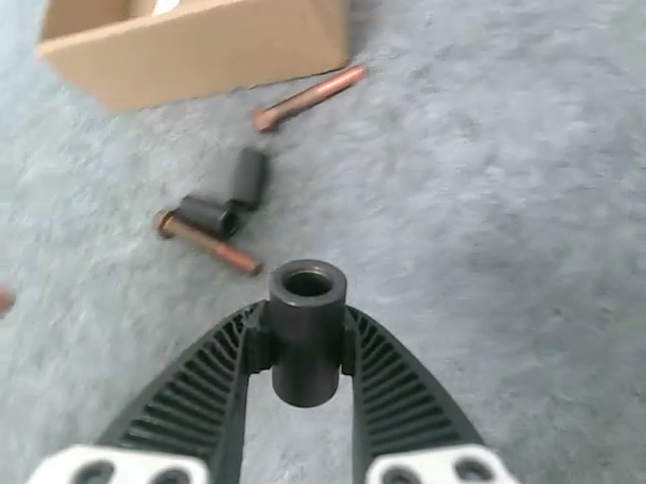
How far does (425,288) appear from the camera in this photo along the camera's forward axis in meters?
0.226

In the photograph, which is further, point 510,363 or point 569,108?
point 569,108

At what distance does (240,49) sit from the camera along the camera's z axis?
0.273m

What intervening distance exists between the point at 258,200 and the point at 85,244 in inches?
5.13

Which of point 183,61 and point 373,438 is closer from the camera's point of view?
point 373,438

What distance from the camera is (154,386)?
0.305 ft

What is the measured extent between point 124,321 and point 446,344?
0.610 ft

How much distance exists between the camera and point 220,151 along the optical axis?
29.8 centimetres

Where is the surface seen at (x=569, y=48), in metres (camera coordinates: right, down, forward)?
(0.134, -0.100, 0.246)

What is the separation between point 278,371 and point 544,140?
0.611ft

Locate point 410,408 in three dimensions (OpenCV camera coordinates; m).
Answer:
(0.018, 0.034, 0.091)

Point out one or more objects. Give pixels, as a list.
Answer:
- black sleeve (305,292)

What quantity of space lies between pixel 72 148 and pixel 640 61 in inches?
14.38

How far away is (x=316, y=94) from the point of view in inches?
10.97

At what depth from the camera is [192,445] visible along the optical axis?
0.267 ft

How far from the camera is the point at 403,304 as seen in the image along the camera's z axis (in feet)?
0.746

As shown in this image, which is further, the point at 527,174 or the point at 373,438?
the point at 527,174

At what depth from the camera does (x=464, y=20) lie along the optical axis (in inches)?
10.78
